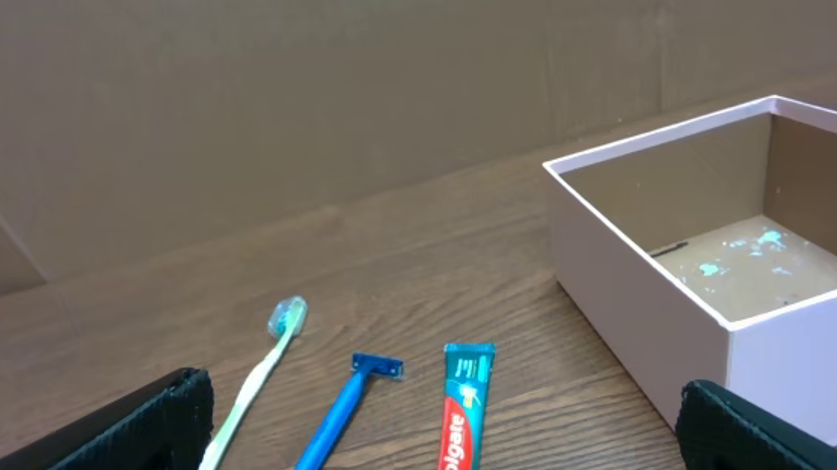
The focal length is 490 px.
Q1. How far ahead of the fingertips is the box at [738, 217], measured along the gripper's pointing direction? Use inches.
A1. About 11.6 in.

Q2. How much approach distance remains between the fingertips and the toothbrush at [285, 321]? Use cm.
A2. About 26.1 cm.

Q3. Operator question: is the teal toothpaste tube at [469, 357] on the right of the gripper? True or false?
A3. True.

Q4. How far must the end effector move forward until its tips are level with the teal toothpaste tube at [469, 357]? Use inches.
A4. About 7.4 in.

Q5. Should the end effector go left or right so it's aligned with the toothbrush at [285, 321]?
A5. Left.

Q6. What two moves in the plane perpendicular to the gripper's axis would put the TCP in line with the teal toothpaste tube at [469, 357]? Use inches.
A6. 0.7 in right / 6.1 in down.

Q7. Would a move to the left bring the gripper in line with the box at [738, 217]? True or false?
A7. False.

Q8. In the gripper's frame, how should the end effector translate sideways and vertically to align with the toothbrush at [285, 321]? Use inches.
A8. 5.2 in left / 7.1 in down.

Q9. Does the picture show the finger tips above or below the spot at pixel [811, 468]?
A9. Above.

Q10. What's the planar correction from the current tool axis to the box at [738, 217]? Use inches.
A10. 9.6 in right / 3.9 in down.

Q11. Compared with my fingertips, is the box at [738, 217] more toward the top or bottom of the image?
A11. Top.

